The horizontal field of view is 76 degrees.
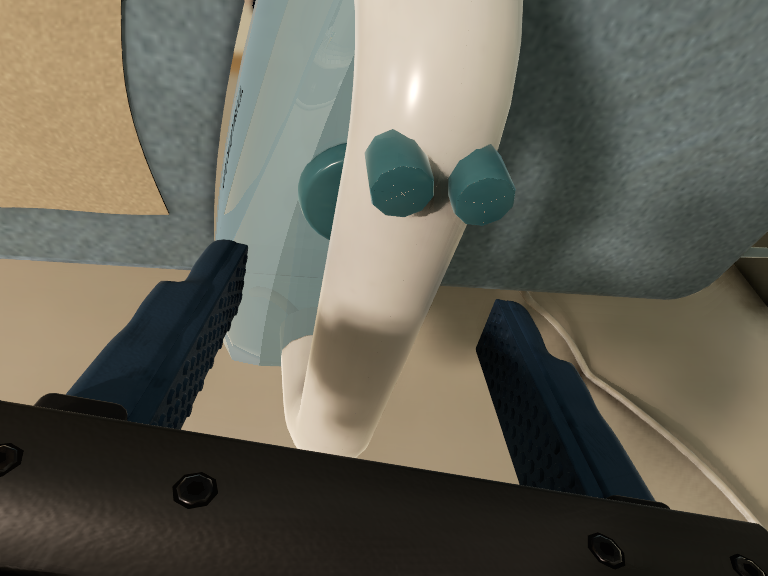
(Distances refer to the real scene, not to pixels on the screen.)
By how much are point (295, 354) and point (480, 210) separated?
0.159 m

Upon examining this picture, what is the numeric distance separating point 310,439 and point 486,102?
0.128m

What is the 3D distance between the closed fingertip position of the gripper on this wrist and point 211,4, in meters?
0.136

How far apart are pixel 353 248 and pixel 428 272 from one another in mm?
18

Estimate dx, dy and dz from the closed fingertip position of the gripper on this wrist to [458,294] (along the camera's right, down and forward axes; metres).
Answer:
(0.073, 0.002, 0.304)

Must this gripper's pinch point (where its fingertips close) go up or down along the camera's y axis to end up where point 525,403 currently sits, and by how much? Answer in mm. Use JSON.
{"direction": "down", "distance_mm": 24}

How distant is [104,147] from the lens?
0.232 metres

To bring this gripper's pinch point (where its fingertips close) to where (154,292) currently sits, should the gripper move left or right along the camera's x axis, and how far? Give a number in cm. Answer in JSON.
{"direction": "left", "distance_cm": 4.6}

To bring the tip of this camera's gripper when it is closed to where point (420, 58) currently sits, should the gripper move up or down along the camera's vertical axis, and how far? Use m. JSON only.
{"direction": "up", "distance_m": 0.043}

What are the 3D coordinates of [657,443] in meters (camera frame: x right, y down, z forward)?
(0.218, 0.124, 0.395)

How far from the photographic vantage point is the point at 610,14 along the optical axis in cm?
21.3

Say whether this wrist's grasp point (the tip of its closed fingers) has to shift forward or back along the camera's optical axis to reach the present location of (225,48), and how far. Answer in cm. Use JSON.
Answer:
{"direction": "forward", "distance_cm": 5.3}

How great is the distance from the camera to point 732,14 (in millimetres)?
218

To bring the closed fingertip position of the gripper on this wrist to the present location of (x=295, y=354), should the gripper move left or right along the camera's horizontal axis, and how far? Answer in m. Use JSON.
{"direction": "left", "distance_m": 0.037}

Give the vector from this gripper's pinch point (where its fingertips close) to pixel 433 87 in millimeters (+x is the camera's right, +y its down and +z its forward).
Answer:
(13, -39, -66)

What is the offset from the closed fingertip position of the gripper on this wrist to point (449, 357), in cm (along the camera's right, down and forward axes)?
(5.8, 5.3, 25.4)

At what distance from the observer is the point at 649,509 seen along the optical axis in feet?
0.231

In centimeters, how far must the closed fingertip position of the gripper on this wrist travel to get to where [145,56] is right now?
14.6

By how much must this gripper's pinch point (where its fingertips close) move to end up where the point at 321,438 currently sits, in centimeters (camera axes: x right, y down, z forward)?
(-1.7, 4.7, 1.5)

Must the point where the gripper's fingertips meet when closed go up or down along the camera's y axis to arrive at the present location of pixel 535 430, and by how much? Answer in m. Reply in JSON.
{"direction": "down", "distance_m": 0.028}
